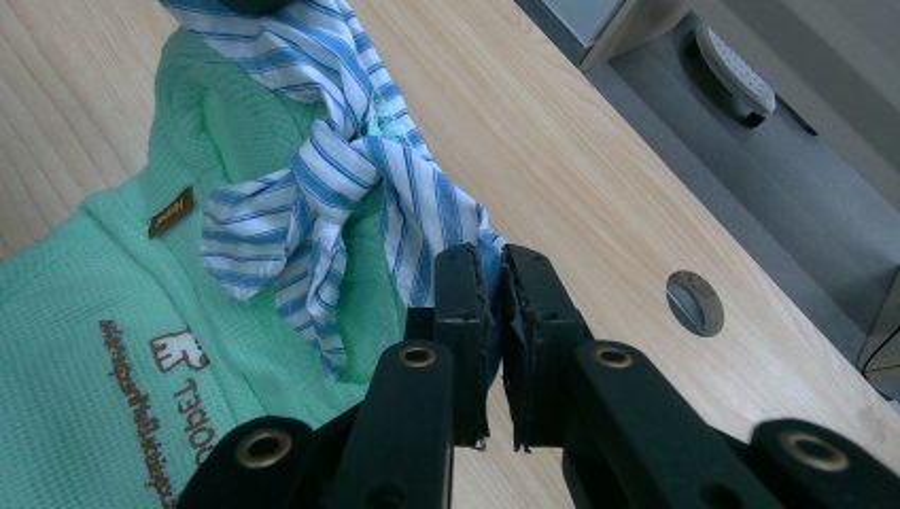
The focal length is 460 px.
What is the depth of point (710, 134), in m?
1.417
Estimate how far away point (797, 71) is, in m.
1.024
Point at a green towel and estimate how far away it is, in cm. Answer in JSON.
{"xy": [147, 363], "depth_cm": 19.8}
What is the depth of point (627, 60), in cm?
145.4
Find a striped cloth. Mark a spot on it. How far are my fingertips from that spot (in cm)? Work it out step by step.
Where the fingertips would meet: at (485, 281), depth ≈ 11.2 cm
Striped cloth: at (277, 217), depth ≈ 12.0 cm
Forward = object depth − fingertip depth = 12.0 − 11.2 = 0.8 cm
Right of the fingertips ≈ -5.4 cm
Down from the fingertips ≈ -1.6 cm
Distance = √(forward² + right² + down²) = √(0.8² + (-5.4)² + (-1.6)²) = 5.7 cm
